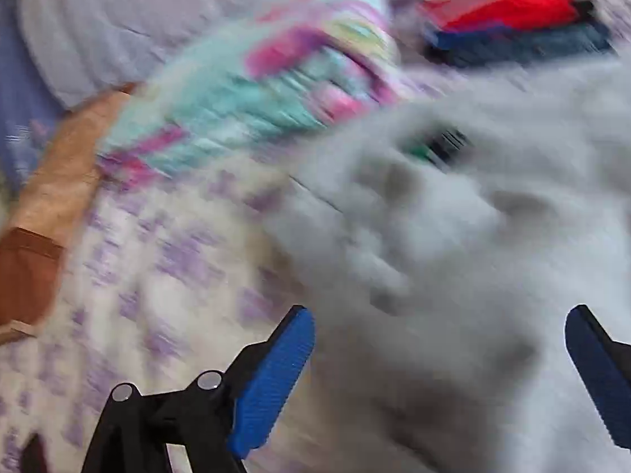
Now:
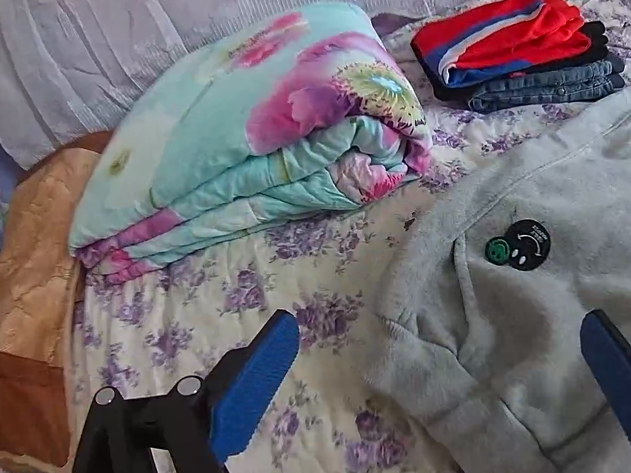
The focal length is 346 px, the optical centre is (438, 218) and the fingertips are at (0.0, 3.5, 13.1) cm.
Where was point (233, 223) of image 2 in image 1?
[228, 137]
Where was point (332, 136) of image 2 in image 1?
[307, 67]
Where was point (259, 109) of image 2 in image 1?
[256, 45]
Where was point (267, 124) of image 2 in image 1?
[260, 57]
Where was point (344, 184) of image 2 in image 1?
[316, 108]
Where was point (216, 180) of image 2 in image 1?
[217, 101]
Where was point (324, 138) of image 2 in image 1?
[301, 68]
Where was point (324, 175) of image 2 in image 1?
[300, 100]
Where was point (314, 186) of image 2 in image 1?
[291, 108]
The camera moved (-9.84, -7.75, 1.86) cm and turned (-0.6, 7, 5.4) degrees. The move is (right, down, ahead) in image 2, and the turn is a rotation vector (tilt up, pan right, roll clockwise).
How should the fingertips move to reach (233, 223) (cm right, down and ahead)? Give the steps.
Match in image 1: (228, 137)
Lens distortion: too large to triangulate
Depth by eye ≈ 29.1 cm
Right of the camera ≈ -19.7 cm
Down from the camera ≈ 0.5 cm
Offset = (right, down, depth) − fingertips = (-19.7, 0.5, 29.1) − (0.0, 3.5, 13.1) = (-19.7, -3.0, 16.0) cm
Between the fingers? no
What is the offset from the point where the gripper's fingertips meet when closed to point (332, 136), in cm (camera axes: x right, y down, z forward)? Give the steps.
Match in image 1: (307, 67)
Lens distortion: too large to triangulate
Depth by eye ≈ 28.3 cm
Right of the camera ≈ -9.1 cm
Down from the camera ≈ -7.1 cm
Offset = (right, down, depth) − fingertips = (-9.1, -7.1, 28.3) − (0.0, 3.5, 13.1) = (-9.1, -10.6, 15.2) cm
Between the fingers? no
